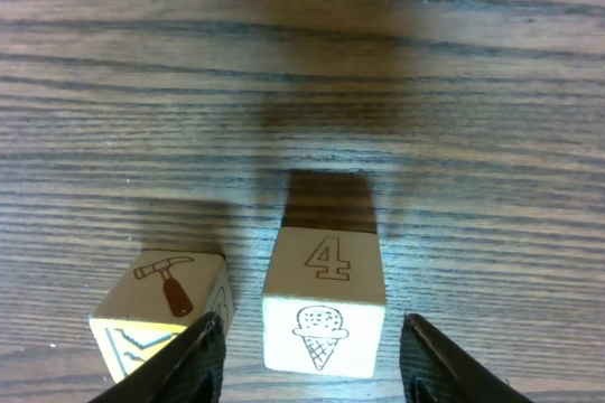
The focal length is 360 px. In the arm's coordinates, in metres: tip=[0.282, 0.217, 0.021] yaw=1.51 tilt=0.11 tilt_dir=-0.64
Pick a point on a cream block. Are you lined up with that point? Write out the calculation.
Cream block: at (163, 301)
Where the gripper would land: (309, 333)
Gap right in the picture ≈ -0.042 m
Gap up in the picture ≈ 0.001 m
Picture right, in the arm's axes = (cos(yaw), sin(yaw)) = (cos(1.51), sin(1.51)) = (0.061, 0.998)
Picture up, in the arm's axes = (-sin(yaw), cos(yaw)) = (-0.998, 0.061)
Move = gap right * picture right + gap up * picture up = -0.042 * (0.061, 0.998) + 0.001 * (-0.998, 0.061) = (-0.004, -0.042) m
New position = tip + move = (0.282, 0.217) + (-0.004, -0.042) = (0.278, 0.175) m
Distance to move = sqrt((-0.004)^2 + (-0.042)^2) = 0.042 m
Lined up (within 0.02 m)? 0.042 >= 0.02, so no
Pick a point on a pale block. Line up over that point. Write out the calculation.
Pale block: at (323, 288)
Where the gripper would land: (309, 333)
Gap right in the picture ≈ 0.003 m
Gap up in the picture ≈ 0.013 m
Picture right, in the arm's axes = (cos(yaw), sin(yaw)) = (cos(1.51), sin(1.51)) = (0.061, 0.998)
Picture up, in the arm's axes = (-sin(yaw), cos(yaw)) = (-0.998, 0.061)
Move = gap right * picture right + gap up * picture up = 0.003 * (0.061, 0.998) + 0.013 * (-0.998, 0.061) = (-0.013, 0.004) m
New position = tip + move = (0.282, 0.217) + (-0.013, 0.004) = (0.269, 0.221) m
Distance to move = sqrt((-0.013)^2 + 0.004^2) = 0.014 m
Lined up already (within 0.02 m)? 0.014 < 0.02, so yes
